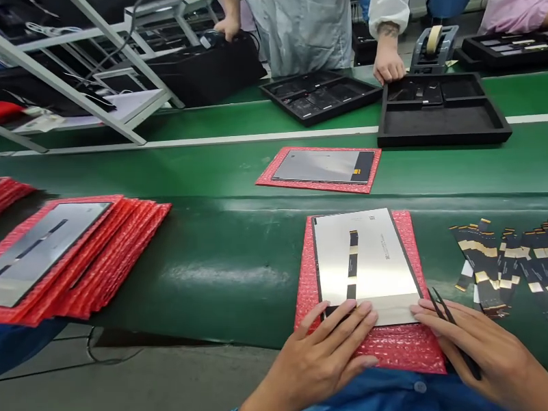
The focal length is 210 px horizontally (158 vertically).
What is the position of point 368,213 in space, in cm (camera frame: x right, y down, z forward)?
(17.1, 2.0, 36.1)

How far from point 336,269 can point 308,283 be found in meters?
0.05

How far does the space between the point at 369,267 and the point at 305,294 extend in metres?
0.11

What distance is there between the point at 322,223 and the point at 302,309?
0.18m

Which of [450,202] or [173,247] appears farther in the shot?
[173,247]

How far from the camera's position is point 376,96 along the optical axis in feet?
2.10

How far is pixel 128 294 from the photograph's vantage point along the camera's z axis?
49.0 cm

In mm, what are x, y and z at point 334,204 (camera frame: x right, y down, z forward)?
(123, -4, 420)

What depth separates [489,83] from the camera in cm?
49.4

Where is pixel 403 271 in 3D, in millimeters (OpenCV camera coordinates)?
(195, 135, 284)

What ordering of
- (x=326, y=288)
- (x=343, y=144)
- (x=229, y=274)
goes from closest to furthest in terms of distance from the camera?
(x=326, y=288) < (x=229, y=274) < (x=343, y=144)

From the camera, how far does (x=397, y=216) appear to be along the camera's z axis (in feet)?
1.11

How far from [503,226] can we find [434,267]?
0.15 meters

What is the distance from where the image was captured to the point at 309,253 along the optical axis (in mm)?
364

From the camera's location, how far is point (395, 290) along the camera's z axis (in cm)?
27.2

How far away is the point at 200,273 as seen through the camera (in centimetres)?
44.7

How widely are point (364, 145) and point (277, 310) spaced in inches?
20.34

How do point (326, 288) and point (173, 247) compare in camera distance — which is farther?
point (173, 247)

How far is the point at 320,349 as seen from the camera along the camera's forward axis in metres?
0.25

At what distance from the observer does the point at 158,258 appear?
1.703 feet

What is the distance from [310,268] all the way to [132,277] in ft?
1.22

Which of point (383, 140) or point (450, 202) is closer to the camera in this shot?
point (450, 202)

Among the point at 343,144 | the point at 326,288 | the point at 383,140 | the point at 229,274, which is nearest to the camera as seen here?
the point at 326,288
